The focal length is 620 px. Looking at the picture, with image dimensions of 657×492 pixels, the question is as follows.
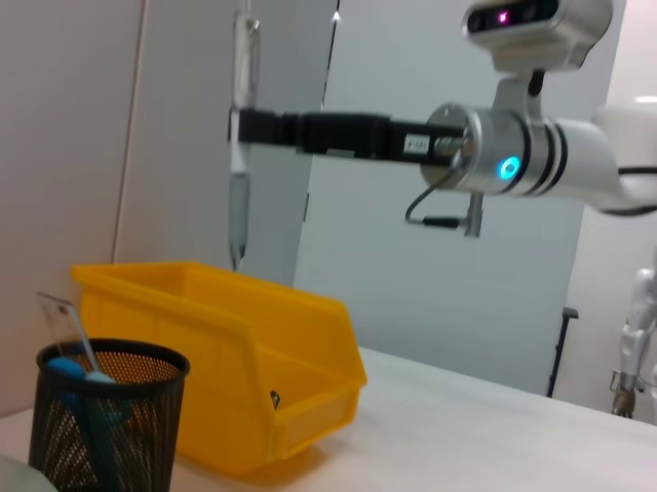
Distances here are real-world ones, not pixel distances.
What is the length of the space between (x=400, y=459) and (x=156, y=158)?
35.6cm

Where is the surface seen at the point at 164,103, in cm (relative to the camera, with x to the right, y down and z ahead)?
(-14.9, -13.9, 59.8)

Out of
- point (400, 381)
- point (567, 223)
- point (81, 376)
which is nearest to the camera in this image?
point (81, 376)

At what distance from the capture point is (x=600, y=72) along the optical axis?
0.874 metres

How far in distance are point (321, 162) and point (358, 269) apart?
0.550 ft

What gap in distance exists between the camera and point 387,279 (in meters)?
0.918

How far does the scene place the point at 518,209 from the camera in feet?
2.915

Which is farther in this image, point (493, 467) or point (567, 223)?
point (567, 223)

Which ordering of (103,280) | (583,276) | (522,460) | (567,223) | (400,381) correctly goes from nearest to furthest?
(103,280)
(522,460)
(400,381)
(567,223)
(583,276)

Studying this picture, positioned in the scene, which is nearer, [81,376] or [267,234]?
[81,376]

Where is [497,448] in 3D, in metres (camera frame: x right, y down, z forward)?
(0.166, 0.189, 0.594)

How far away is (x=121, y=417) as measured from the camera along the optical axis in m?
0.338

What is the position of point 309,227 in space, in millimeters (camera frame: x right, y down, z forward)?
(-17, -32, 935)

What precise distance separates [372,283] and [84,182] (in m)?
0.492

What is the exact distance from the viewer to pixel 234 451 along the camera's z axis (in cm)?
44.3

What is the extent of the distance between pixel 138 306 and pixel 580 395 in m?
2.388

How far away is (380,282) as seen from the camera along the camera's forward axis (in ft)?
3.018

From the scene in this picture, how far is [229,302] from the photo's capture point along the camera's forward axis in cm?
59.5

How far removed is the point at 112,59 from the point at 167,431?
32.4cm

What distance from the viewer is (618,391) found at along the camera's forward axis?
88.80 inches

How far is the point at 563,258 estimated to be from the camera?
89.0 centimetres

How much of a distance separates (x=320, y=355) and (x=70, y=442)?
0.816 ft

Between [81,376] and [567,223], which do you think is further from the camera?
[567,223]
